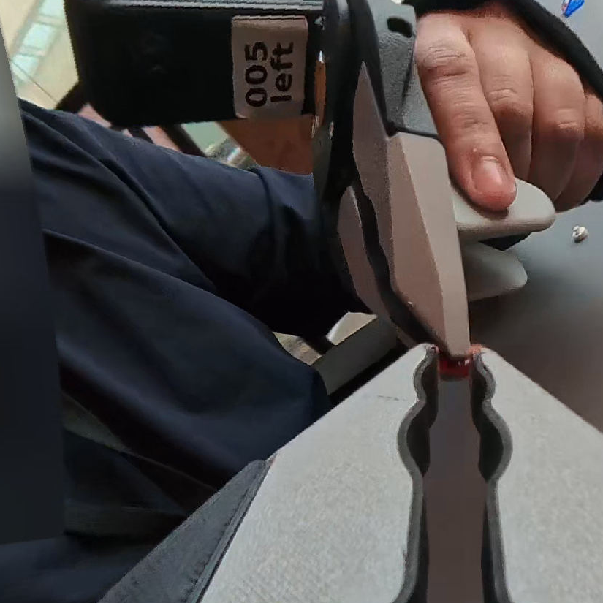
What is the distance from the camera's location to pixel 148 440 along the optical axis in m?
0.343

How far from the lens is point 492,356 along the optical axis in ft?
0.396

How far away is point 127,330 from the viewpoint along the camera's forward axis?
367mm

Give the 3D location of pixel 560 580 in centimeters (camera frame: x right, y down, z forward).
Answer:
(3.2, 3.5, 6.5)

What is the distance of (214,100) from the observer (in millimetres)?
257

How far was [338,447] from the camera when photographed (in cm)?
9.8

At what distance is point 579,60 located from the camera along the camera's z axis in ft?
0.741

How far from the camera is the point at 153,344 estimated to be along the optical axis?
0.367 m

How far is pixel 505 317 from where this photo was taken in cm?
32.1

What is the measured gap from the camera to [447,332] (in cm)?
14.7
